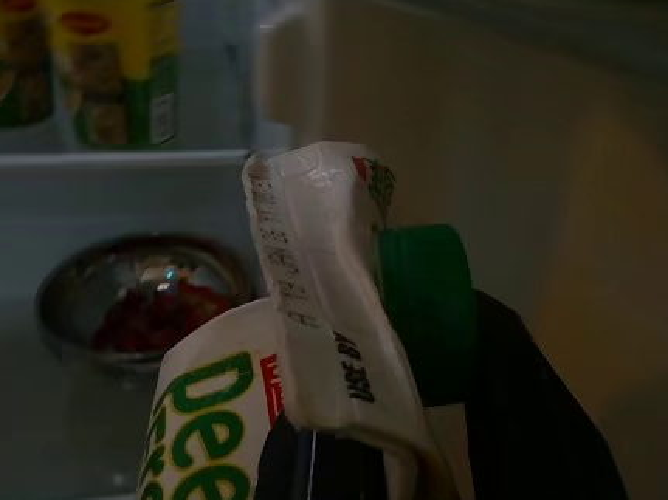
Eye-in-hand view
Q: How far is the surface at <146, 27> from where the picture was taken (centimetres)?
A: The depth is 36.7 cm.
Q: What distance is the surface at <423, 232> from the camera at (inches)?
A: Estimated at 3.6 in.
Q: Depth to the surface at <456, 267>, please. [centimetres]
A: 8.6 cm or so.
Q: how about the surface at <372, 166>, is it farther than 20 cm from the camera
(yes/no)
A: no
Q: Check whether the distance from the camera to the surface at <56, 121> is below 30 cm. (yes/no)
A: no
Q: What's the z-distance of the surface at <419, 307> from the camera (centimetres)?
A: I'd say 8.3 cm.
